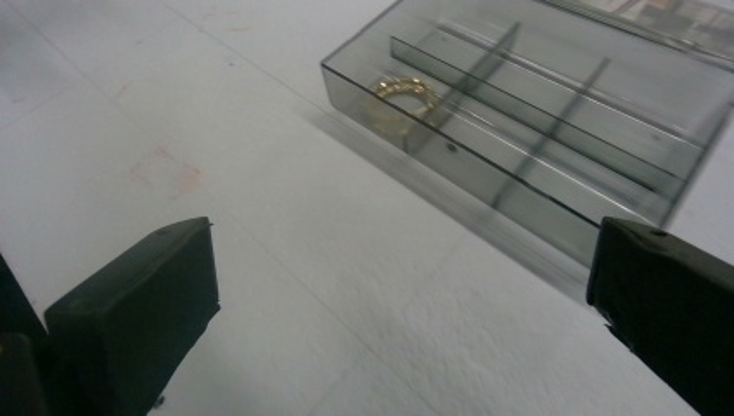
[INFO] viewer distance to point (705,96): 23 centimetres
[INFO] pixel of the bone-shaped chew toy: bone-shaped chew toy not found
[INFO] point (715,229) camera distance: 19 centimetres
[INFO] depth at the box located at (554,130): 22 centimetres
